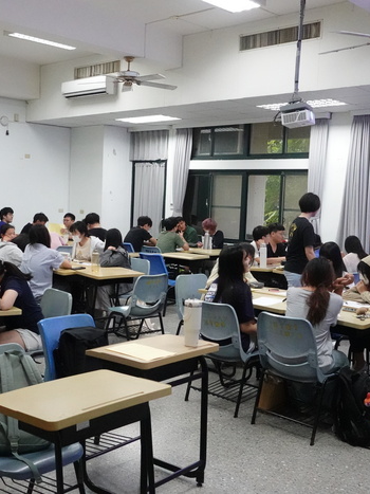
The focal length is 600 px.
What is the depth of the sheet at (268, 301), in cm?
469.3
